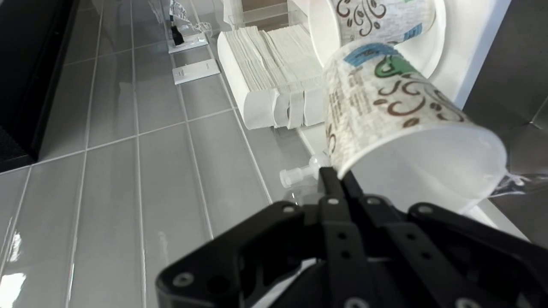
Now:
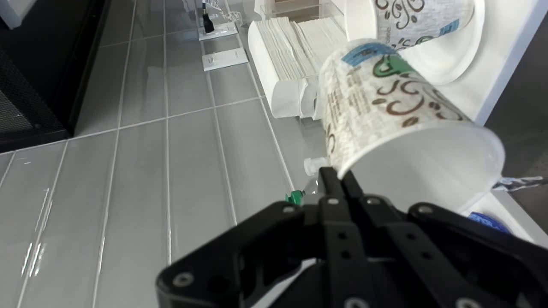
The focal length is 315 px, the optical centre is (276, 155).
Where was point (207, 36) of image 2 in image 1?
[177, 48]
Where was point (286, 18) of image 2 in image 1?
[254, 27]
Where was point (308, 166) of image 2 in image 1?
[284, 178]
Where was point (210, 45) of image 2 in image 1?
[181, 58]
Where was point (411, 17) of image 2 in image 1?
[373, 23]
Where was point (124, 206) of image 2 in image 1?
[94, 233]
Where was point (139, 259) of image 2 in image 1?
[112, 289]
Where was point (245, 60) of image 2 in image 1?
[216, 72]
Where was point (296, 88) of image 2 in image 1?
[268, 98]
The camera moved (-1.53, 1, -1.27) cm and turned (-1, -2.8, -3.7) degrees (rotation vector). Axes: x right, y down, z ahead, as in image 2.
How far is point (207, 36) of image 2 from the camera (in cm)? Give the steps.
Match in image 1: (177, 48)
Lens distortion: small
Without the rotation = (177, 48) rotated by (1, 2.8, 3.7) degrees = (200, 38)
Shift in x = 200 - 207 = -7 px, too small to triangulate
Estimated depth ≈ 86.1 cm
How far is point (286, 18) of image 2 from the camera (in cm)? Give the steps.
Match in image 1: (254, 27)
Lens distortion: small
Without the rotation = (254, 27) rotated by (1, 2.8, 3.7) degrees = (278, 20)
Shift in x = 278 - 286 = -8 px, too small to triangulate
Estimated depth ≈ 66.5 cm
